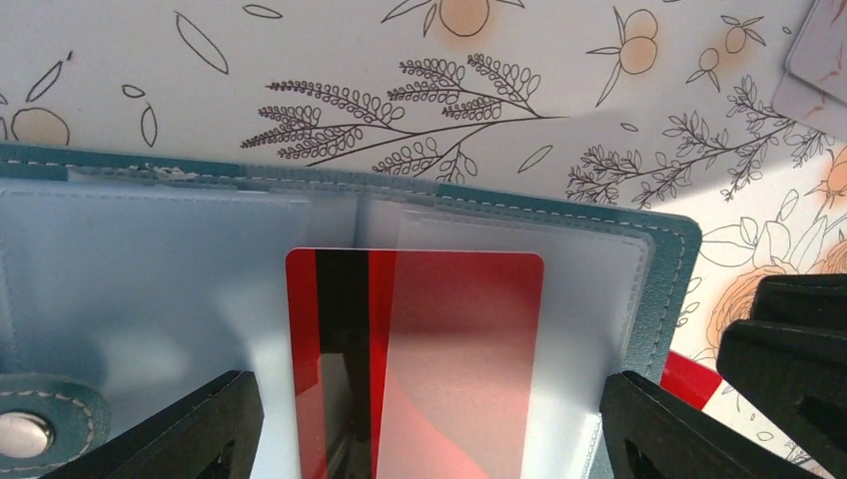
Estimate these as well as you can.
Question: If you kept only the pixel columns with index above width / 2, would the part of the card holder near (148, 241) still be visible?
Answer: no

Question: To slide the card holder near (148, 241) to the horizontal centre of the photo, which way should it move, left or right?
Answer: right

